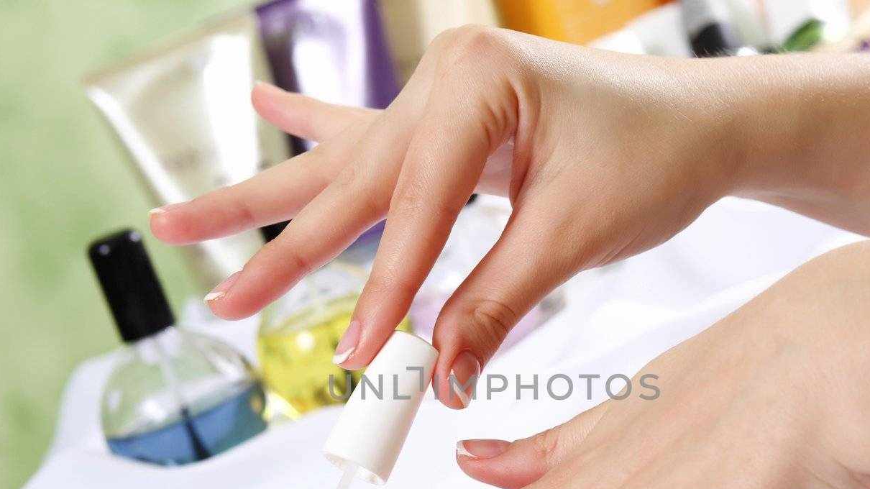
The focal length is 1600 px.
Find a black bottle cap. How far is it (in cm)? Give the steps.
Location: (129, 284)
Endpoints: (109, 235), (150, 335)
Size in pixels = sqrt((150 - 109)^2 + (335 - 235)^2) = 108 px
Physical size: about 3.4 cm
Depth = focal length * physical size / size in pixels = 1600 * 3.4 / 108 = 50.4 cm
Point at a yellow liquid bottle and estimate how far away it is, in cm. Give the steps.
Location: (309, 341)
Endpoints: (282, 416), (338, 262)
Size in pixels = sqrt((338 - 282)^2 + (416 - 262)^2) = 164 px
Physical size: about 5.5 cm
Depth = focal length * physical size / size in pixels = 1600 * 5.5 / 164 = 53.7 cm
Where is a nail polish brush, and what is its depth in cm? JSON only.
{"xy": [374, 422], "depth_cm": 36.7}
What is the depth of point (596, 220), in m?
0.385
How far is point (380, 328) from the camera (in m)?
0.370
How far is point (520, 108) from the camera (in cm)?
38.6
